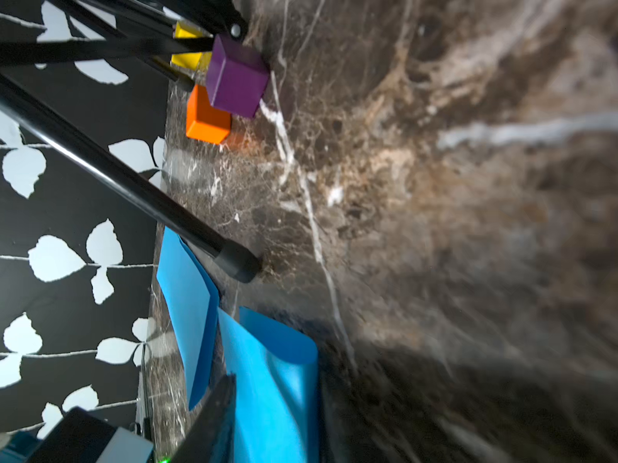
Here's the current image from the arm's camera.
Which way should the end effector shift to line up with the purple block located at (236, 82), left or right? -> Left for the purple block located at (236, 82).
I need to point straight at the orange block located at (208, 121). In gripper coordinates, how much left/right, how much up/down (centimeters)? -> Shift 5.1cm left and 7.3cm up.
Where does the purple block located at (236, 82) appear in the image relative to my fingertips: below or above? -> In the image, the purple block located at (236, 82) is above the fingertips.
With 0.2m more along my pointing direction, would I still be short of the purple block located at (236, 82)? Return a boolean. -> False
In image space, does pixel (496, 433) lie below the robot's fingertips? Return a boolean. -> True.
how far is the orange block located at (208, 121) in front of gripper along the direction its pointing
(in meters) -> Still 0.154m.
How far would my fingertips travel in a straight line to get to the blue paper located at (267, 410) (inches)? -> Distance is 0.4in.
